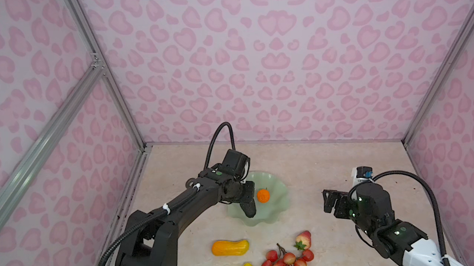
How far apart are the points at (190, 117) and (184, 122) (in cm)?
4.5
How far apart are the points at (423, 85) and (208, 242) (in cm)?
97.8
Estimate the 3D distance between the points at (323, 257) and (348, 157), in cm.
46.9
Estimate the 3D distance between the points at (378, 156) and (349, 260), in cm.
51.3
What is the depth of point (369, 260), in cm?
90.0
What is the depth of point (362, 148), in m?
1.220
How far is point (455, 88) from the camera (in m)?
0.980
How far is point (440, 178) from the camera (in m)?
1.067
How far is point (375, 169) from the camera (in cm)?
114.2
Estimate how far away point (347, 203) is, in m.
0.724
